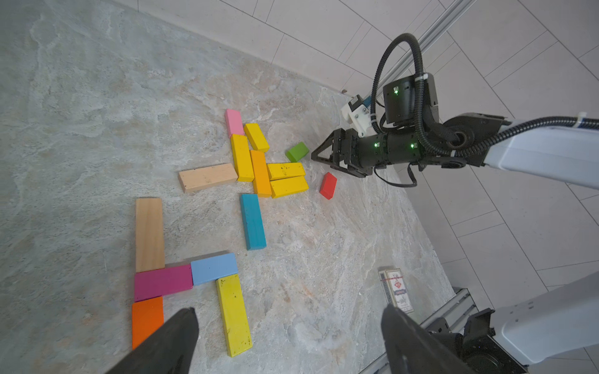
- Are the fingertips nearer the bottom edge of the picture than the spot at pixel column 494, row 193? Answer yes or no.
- Yes.
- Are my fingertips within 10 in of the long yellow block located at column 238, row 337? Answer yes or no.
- yes
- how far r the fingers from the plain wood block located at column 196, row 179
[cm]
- Measured from the fingertips, the plain wood block located at column 196, row 179 is 27.7 cm away.
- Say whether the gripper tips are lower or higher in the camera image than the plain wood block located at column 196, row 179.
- In the camera image, the gripper tips appear lower than the plain wood block located at column 196, row 179.
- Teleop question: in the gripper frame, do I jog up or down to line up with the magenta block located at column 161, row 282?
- In the gripper's own frame, the vertical direction toward the magenta block located at column 161, row 282 is down.
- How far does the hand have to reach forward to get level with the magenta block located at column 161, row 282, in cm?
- Along the gripper's pointing direction, the magenta block located at column 161, row 282 lies ahead of the fingertips by 11.4 cm.
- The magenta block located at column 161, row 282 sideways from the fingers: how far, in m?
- The off-center distance of the magenta block located at column 161, row 282 from the gripper centerline is 0.152 m left.
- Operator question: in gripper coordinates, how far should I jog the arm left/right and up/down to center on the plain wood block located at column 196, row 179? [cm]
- In the tool frame, pointing the fingers straight at the plain wood block located at column 196, row 179 calls for a shift of 14.4 cm left and 3.5 cm down.
